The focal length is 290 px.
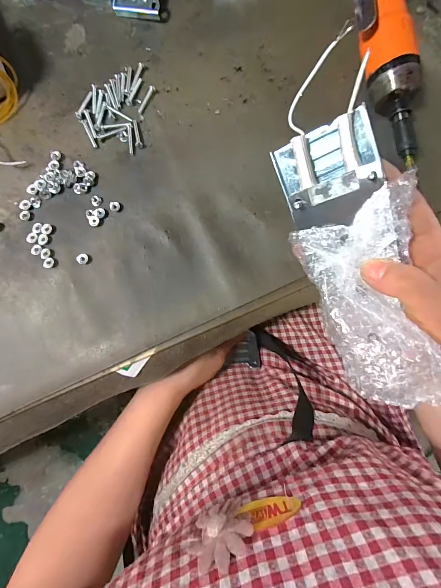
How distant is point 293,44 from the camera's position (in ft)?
0.898

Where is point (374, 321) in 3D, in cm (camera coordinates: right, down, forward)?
(9.9, 1.8, 18.8)

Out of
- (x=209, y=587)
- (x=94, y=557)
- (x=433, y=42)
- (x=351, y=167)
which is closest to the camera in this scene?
(x=209, y=587)

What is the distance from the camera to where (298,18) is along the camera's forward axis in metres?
0.274

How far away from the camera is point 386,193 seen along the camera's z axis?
17.5 cm

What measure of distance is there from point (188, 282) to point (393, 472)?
0.656 feet

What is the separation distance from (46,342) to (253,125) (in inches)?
10.44

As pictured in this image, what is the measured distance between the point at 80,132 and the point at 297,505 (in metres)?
0.340

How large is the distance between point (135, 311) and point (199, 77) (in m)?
0.225

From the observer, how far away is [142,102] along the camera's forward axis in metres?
0.272

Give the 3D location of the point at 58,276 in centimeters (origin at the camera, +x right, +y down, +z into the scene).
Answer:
(-14.1, -1.6, 25.7)

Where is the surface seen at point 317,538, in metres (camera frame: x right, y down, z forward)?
(0.051, 0.129, 0.155)

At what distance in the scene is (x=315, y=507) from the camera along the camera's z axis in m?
0.169

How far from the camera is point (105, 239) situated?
0.263 metres

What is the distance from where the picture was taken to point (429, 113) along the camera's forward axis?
277mm

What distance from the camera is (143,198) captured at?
10.42 inches

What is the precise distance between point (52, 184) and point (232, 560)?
302 millimetres

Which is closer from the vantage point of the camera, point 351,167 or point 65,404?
point 351,167

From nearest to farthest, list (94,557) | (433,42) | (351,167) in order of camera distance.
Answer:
(351,167) → (94,557) → (433,42)

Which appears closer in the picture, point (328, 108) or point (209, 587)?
point (209, 587)

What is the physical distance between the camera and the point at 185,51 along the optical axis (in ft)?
0.910

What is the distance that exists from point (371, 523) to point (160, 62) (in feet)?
1.257

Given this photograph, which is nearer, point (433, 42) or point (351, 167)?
point (351, 167)
